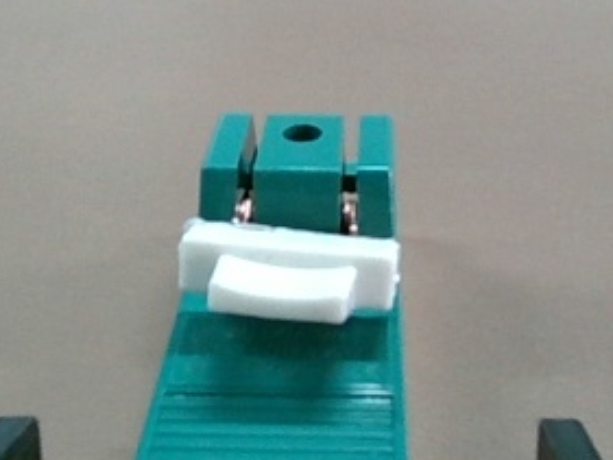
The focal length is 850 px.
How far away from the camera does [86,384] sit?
19.4 centimetres

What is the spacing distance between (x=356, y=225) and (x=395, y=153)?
10.5 centimetres

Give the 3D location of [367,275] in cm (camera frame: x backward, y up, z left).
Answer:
(-15.2, -0.8, -1.1)

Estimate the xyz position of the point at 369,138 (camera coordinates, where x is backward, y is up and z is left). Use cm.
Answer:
(-18.9, 2.1, -1.4)

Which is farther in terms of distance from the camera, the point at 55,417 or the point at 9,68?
the point at 9,68

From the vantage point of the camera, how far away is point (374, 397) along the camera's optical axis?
14.7 cm

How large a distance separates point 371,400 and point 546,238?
110 millimetres

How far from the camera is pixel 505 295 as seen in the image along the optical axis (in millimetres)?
215

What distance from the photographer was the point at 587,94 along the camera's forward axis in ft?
1.04

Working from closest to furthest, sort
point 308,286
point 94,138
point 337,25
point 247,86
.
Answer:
point 308,286 → point 94,138 → point 247,86 → point 337,25

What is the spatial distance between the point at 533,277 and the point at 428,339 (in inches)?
1.50

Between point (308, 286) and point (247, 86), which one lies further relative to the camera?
point (247, 86)

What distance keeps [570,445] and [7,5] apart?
0.36 meters

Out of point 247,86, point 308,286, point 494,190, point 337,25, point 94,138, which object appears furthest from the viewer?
point 337,25

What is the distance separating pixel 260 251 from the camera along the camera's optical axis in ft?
0.49

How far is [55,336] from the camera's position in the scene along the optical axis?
208 millimetres

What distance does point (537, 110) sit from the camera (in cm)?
30.5

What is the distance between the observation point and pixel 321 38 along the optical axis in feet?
1.22

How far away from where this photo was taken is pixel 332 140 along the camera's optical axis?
0.19 meters

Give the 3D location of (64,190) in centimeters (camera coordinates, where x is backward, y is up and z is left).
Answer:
(-26.4, 1.3, 7.4)

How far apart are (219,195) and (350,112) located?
0.448ft

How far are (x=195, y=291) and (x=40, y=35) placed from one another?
0.26 metres

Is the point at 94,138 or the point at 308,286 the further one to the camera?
the point at 94,138
